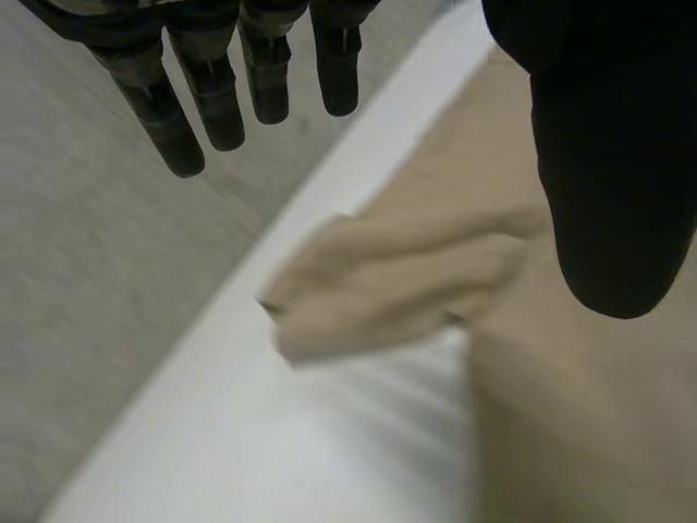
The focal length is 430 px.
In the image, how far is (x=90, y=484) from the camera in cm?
58.1

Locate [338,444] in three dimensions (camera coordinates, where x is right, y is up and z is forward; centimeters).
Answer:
(-0.9, -13.8, 32.9)

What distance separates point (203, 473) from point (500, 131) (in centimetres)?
48.2

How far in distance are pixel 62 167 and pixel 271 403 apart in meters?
0.463

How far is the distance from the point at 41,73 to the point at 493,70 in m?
0.613

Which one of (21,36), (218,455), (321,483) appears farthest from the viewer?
(21,36)

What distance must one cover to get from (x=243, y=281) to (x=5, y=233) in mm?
323

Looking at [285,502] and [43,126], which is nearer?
[285,502]

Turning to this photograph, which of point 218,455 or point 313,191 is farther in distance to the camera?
point 313,191

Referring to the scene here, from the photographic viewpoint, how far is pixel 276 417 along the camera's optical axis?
1.319 feet

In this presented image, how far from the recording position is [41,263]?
596 millimetres

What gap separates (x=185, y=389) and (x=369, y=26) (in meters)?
0.753

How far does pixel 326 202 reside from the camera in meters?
0.667

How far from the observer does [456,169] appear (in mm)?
486

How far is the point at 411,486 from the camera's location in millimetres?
271

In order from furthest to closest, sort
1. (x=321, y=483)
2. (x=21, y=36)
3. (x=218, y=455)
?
(x=21, y=36) > (x=218, y=455) > (x=321, y=483)

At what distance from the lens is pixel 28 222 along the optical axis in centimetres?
58.3

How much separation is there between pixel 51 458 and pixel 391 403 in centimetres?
58.5

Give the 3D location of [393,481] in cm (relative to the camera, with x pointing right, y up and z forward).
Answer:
(2.9, -14.2, 28.0)

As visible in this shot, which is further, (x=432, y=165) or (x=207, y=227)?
(x=207, y=227)

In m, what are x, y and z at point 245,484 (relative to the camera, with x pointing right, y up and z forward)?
(-0.090, -0.190, 0.368)

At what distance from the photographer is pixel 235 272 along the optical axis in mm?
744

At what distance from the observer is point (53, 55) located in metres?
0.582
